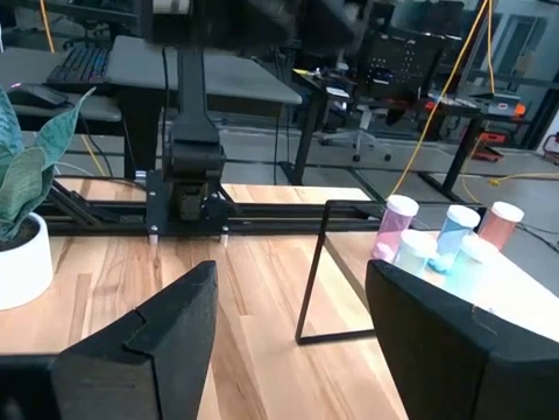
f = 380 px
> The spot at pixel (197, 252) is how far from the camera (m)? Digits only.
0.56
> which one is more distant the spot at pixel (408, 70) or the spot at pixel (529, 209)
spot at pixel (529, 209)
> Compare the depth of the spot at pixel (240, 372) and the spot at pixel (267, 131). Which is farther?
spot at pixel (267, 131)
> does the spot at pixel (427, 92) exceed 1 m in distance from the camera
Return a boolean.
True
